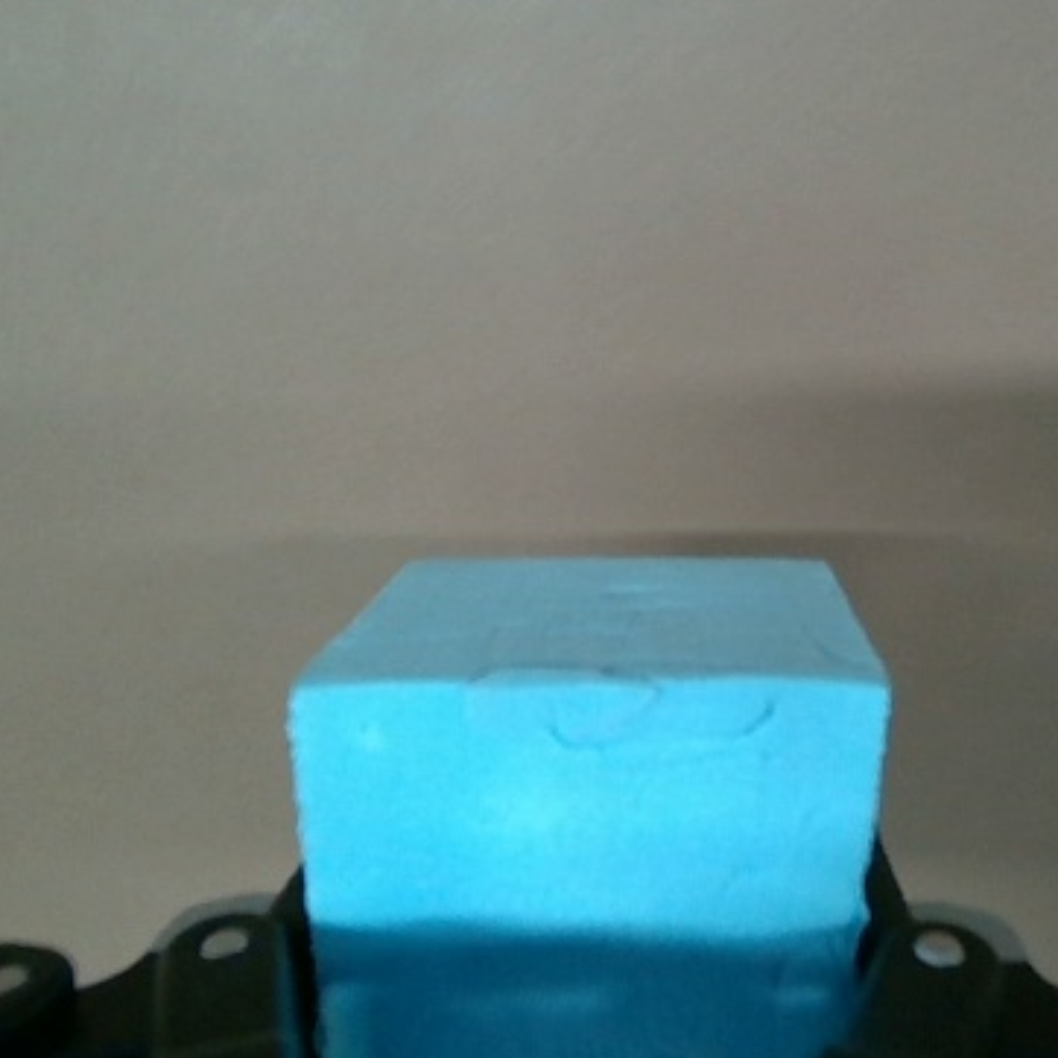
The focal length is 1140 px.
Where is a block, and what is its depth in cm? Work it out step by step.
Position in the image: (588, 775)
Edge pixels: (302, 841), (869, 841)
Span in pixels = 869 - 302 = 567 px
Real span ≈ 6.0 cm
Distance = focal length * real span / span in pixels = 1140 * 6.0 / 567 = 12.1 cm
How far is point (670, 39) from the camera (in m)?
0.213
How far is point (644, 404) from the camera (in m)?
0.228
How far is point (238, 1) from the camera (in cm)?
21.8
